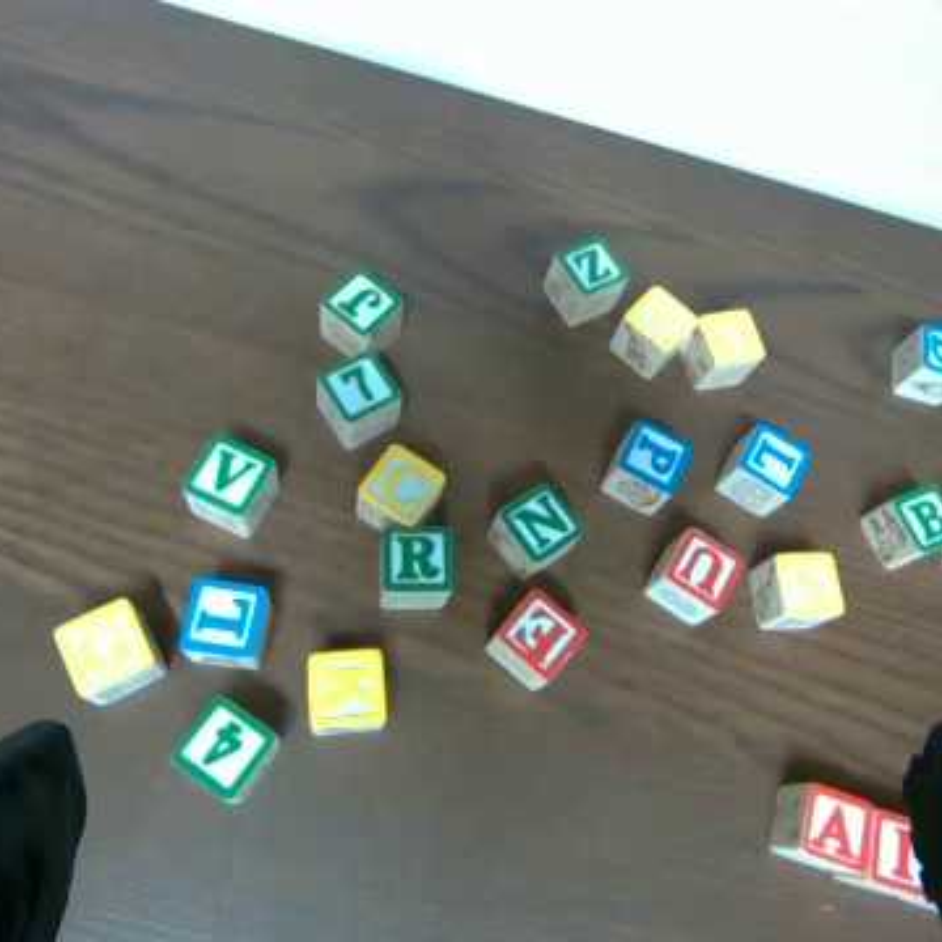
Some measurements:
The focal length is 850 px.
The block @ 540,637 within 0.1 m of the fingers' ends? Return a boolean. false
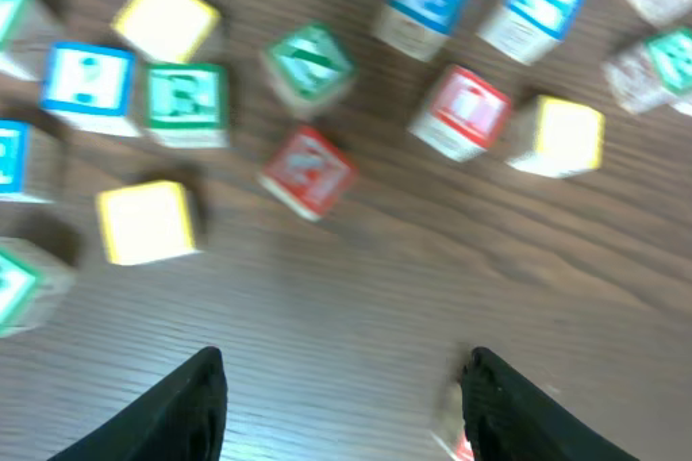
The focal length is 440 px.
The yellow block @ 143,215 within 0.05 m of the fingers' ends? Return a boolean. false
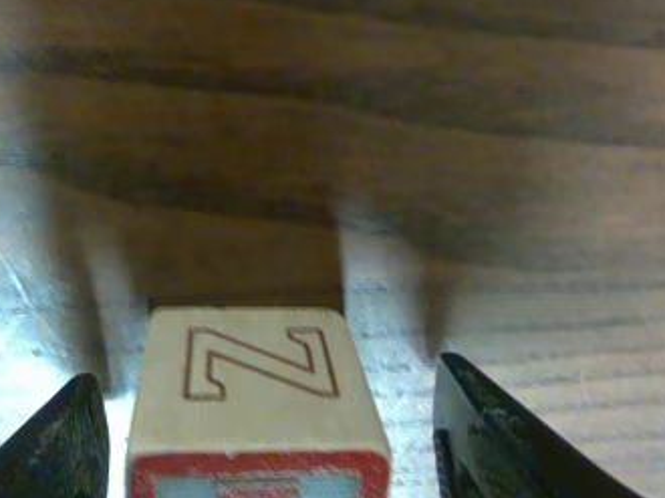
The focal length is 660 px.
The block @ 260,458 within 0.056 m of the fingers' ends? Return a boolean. true
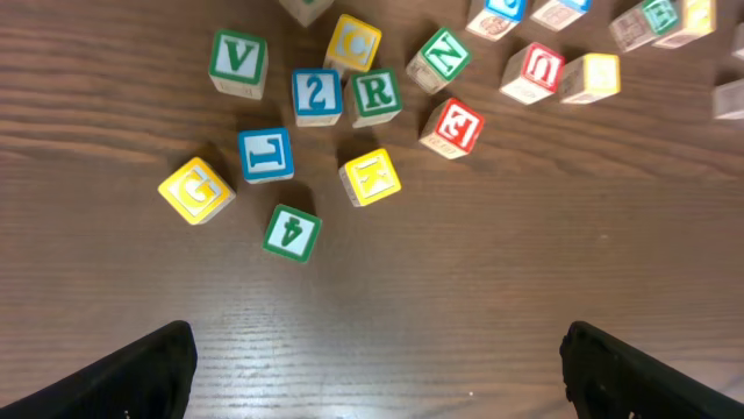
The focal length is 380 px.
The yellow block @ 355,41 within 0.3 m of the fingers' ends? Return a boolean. true
